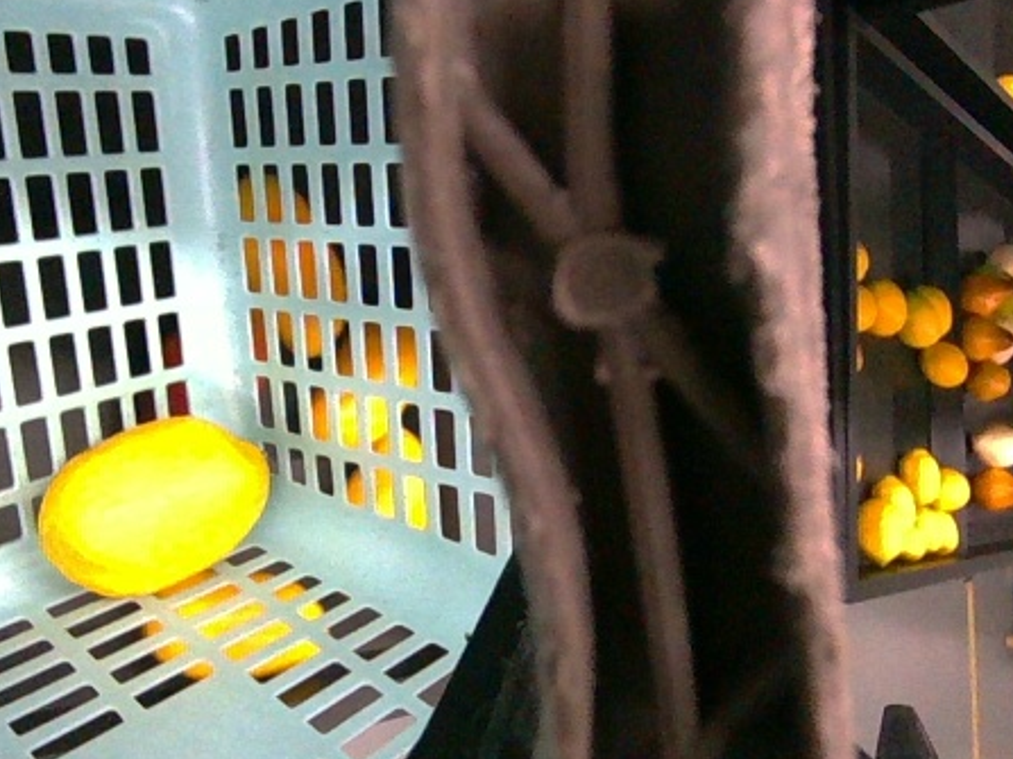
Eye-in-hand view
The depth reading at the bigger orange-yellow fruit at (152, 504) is 12 inches.
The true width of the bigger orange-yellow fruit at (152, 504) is 2 inches.
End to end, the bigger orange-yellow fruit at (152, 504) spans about 3 inches.
